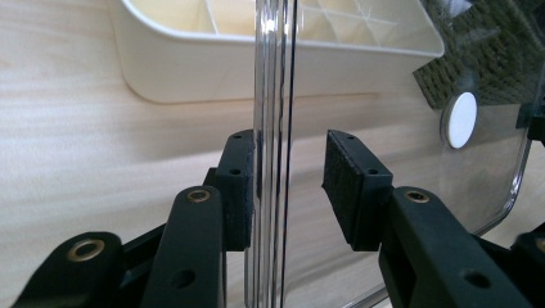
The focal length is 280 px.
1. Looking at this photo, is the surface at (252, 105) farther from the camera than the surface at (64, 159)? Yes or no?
yes
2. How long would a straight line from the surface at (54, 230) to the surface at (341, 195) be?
The distance from the surface at (54, 230) to the surface at (341, 195) is 0.15 m.
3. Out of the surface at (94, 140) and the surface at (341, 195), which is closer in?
Of the surface at (94, 140) and the surface at (341, 195), the lower depth value goes to the surface at (341, 195).
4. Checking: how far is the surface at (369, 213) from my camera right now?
The surface at (369, 213) is at a depth of 0.08 m.
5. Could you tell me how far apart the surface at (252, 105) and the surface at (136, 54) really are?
A straight line from the surface at (252, 105) to the surface at (136, 54) would be 0.10 m long.
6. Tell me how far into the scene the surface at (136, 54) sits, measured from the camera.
The distance from the camera to the surface at (136, 54) is 0.16 m.
